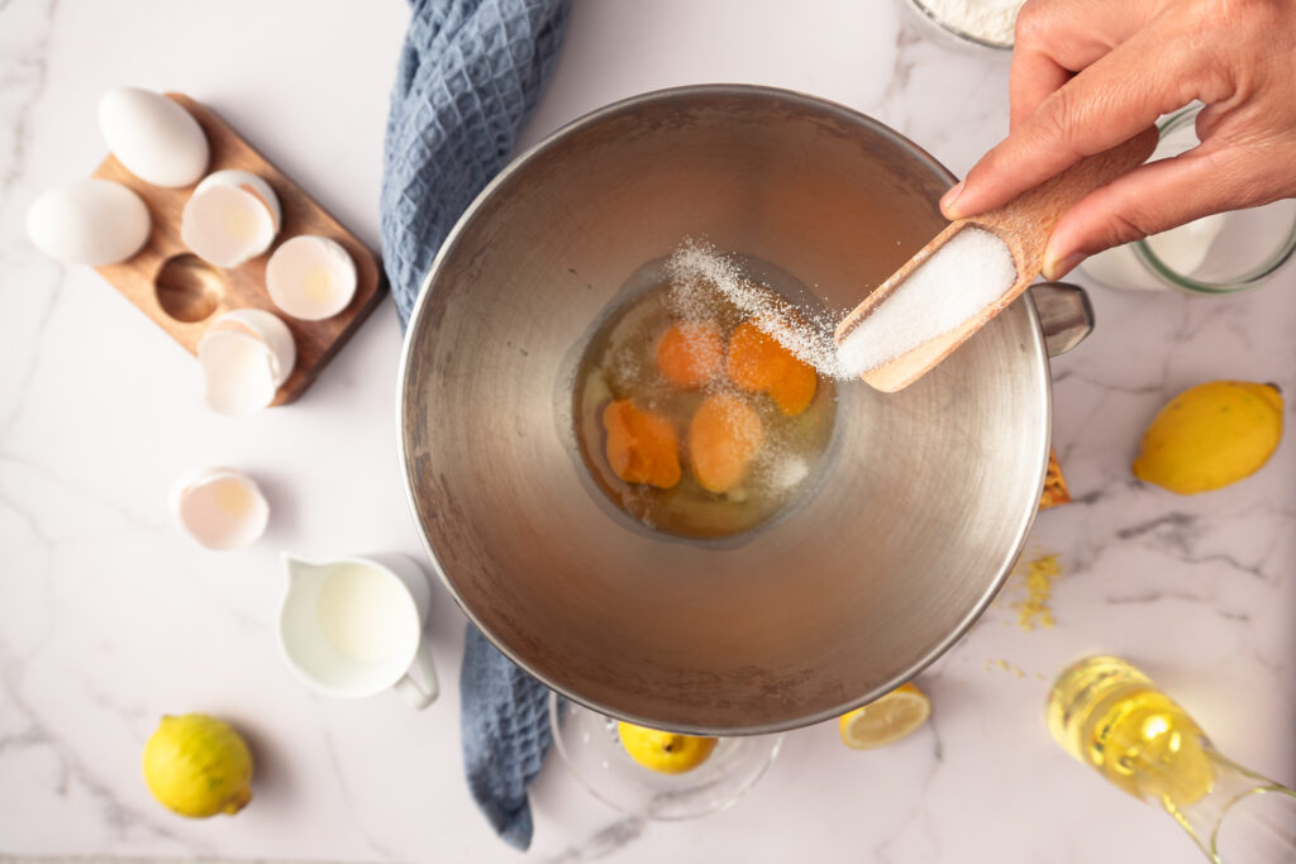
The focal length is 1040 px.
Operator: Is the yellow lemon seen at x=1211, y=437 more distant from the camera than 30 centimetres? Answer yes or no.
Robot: Yes
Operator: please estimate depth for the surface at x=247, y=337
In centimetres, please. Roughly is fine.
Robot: It's roughly 46 centimetres from the lens.
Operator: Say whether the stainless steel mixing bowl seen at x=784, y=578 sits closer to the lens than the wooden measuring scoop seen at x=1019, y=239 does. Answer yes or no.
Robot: No
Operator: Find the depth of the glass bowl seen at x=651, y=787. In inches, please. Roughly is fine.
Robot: Roughly 20 inches from the viewpoint.
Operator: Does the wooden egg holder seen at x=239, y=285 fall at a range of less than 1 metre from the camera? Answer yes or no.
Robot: Yes
